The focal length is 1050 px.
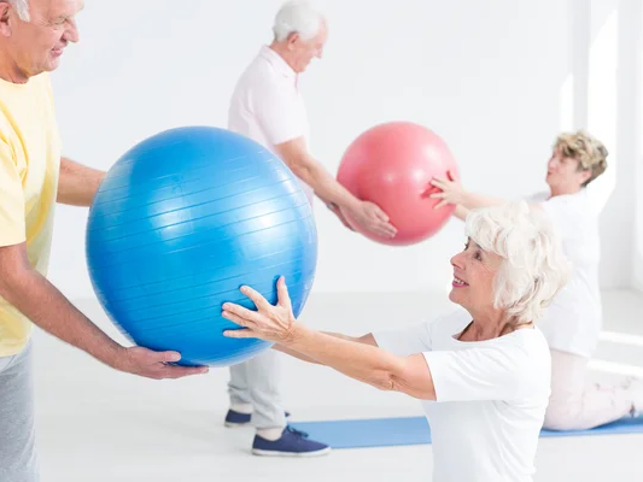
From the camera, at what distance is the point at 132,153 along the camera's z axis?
2.07m

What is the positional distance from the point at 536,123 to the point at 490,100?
0.35m

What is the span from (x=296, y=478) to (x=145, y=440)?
2.37 ft

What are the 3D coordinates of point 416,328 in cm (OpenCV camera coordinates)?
(21, 20, 235)

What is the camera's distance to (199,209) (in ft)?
6.32

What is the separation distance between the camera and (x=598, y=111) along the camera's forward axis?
703cm

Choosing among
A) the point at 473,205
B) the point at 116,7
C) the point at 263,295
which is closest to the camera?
the point at 263,295

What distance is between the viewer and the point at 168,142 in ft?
6.72

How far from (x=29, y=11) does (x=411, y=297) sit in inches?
203

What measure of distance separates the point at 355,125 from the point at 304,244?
16.3ft

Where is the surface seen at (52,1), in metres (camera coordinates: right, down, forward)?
(-0.49, -0.43, 1.90)

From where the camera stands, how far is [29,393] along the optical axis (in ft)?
7.11

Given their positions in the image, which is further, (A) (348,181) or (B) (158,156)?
(A) (348,181)

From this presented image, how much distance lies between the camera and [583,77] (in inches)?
280

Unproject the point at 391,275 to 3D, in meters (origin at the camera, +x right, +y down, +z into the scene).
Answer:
(0.47, 0.23, 7.05)

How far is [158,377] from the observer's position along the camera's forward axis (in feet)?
6.80

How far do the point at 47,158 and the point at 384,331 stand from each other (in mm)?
830

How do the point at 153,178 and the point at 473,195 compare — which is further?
the point at 473,195

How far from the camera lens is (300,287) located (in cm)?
206

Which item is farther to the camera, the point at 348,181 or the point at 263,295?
the point at 348,181

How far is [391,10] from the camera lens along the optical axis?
6926 mm

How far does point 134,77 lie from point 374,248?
1936mm

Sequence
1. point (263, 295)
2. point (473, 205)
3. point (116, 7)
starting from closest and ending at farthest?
point (263, 295), point (473, 205), point (116, 7)
